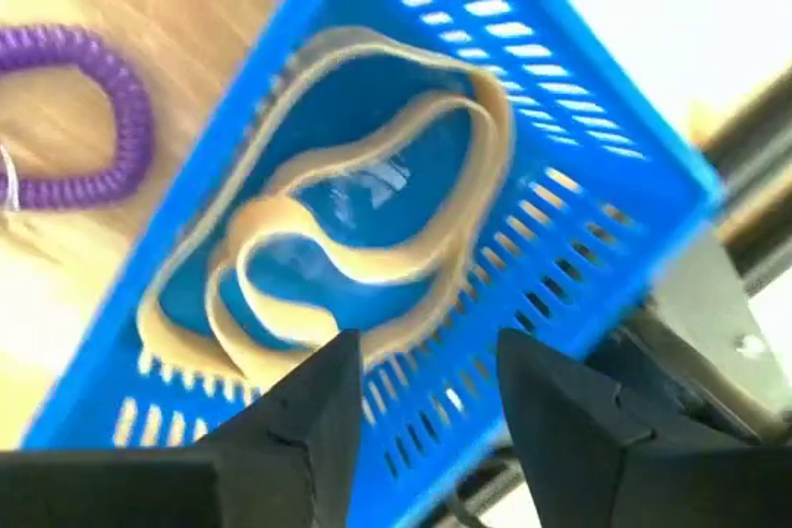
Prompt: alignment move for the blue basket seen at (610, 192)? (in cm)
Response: right 5.5 cm; up 2.5 cm

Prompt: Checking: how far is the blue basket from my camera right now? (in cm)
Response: 14.3 cm

